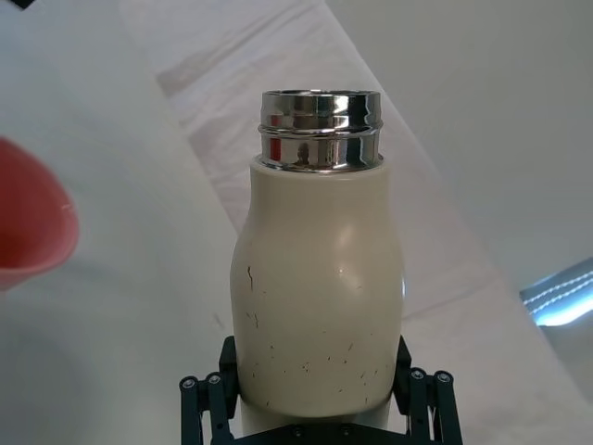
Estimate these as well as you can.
1. For the thermos @ <321, 287> and pixel <216, 149>, whose distance to the camera is larger?
pixel <216, 149>
2. If you measured from the camera, how much farther would pixel <107, 115> be than pixel <243, 324> (inches)? Digits only.
10.9
3. depth from camera for pixel <234, 203>
I need it in inches. Digits only.
24.9
